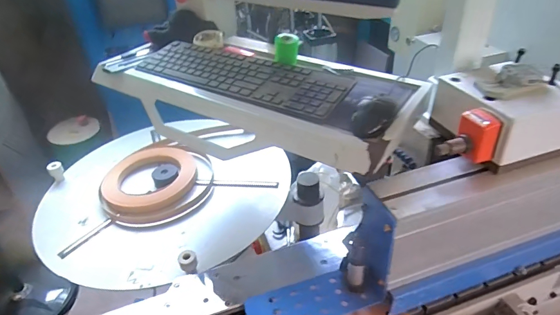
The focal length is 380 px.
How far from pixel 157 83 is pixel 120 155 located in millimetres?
454

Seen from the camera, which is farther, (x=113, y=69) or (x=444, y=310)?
(x=113, y=69)

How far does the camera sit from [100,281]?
2.544 feet

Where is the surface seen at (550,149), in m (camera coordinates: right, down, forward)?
(0.386, -0.011, 0.546)

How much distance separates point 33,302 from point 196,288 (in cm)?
129.9

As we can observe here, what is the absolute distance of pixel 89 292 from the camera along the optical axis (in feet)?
5.264

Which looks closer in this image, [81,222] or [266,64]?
[266,64]

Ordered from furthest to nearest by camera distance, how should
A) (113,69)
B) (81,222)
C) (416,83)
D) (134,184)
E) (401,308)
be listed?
1. (134,184)
2. (81,222)
3. (113,69)
4. (416,83)
5. (401,308)

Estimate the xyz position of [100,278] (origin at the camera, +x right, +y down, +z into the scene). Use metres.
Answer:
(-0.367, 0.248, 0.780)

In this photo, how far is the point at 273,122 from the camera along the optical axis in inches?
23.47

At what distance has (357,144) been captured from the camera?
523 mm

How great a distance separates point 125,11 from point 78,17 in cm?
17.3

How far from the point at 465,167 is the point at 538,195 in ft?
0.450

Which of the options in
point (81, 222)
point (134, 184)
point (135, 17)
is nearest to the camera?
point (81, 222)

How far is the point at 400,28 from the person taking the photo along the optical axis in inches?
41.56

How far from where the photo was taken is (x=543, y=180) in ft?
1.896

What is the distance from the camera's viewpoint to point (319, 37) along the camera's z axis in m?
1.908

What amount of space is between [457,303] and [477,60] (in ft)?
1.375

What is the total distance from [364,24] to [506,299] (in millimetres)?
1836

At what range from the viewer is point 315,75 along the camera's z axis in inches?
26.49

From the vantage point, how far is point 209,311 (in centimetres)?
66.0

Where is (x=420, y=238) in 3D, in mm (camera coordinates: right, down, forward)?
(194, 112, 528)

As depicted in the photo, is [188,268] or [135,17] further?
[135,17]
